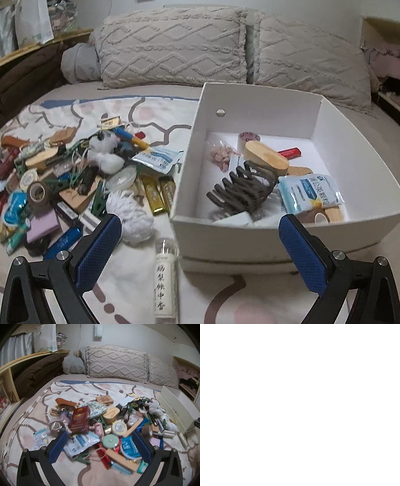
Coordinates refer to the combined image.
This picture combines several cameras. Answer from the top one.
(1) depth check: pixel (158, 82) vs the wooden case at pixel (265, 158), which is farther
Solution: pixel (158, 82)
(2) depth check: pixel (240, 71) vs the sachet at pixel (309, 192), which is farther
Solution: pixel (240, 71)
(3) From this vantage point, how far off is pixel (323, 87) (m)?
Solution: 0.632 metres
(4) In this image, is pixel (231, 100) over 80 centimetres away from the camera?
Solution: no
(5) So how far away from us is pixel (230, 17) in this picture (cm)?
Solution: 58.4 centimetres
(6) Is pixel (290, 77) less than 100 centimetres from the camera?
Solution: yes
